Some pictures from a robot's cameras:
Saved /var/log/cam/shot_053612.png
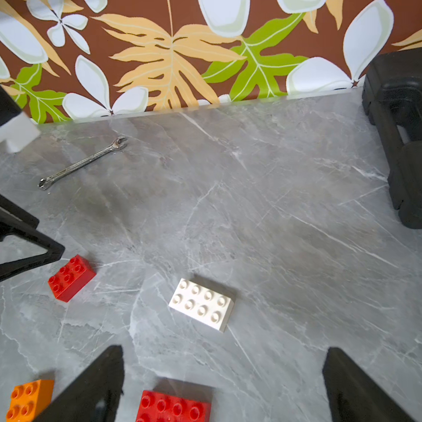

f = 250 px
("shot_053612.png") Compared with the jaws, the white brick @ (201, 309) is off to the left.
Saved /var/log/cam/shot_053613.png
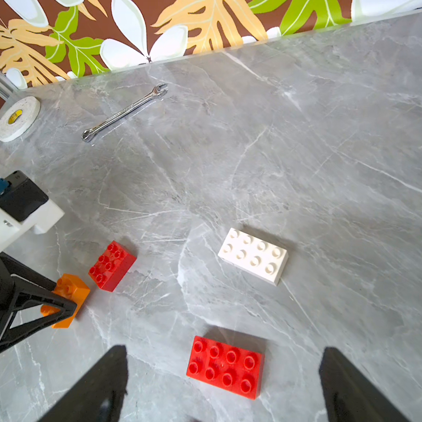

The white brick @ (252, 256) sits 6.1 inches from the gripper's fingertips.
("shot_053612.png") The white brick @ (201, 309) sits 10.3 inches from the camera.
